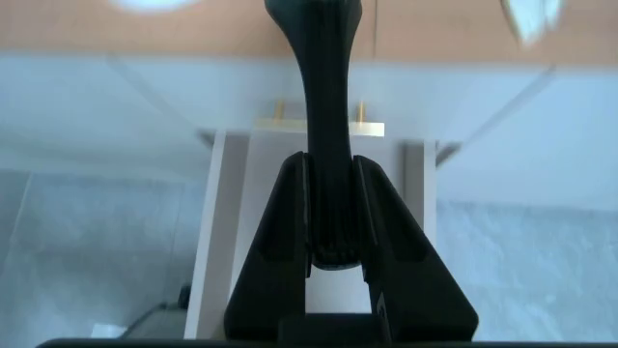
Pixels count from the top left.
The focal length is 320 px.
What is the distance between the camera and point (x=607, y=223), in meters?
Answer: 0.892 meters.
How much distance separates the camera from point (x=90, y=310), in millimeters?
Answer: 979 millimeters.
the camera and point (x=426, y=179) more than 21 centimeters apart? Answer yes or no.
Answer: Yes.
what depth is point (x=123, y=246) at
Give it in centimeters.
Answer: 100.4 centimeters.
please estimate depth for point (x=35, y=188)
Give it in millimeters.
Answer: 1075 millimeters.
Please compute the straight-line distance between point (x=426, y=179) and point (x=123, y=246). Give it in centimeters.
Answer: 96.5 centimeters.
